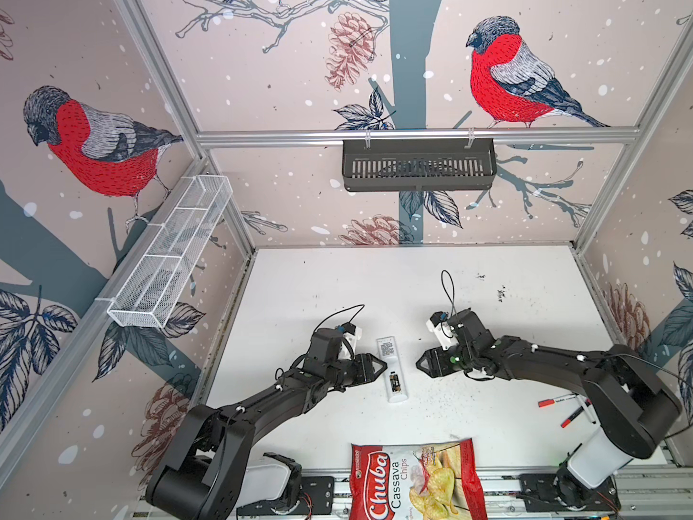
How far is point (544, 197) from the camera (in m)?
1.15
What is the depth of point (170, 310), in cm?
70.1
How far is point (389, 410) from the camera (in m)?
0.88
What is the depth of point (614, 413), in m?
0.46
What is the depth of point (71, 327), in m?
0.61
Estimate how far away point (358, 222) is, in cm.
123.7
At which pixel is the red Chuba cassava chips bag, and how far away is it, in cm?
(400, 489), 71.3 cm
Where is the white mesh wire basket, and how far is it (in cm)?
(147, 297), 72.0 cm
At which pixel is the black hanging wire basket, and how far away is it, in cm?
(368, 168), 97.0 cm
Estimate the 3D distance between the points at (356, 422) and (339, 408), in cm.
5.7
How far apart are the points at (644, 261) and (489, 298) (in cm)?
42.2
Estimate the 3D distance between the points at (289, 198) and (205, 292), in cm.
39.1
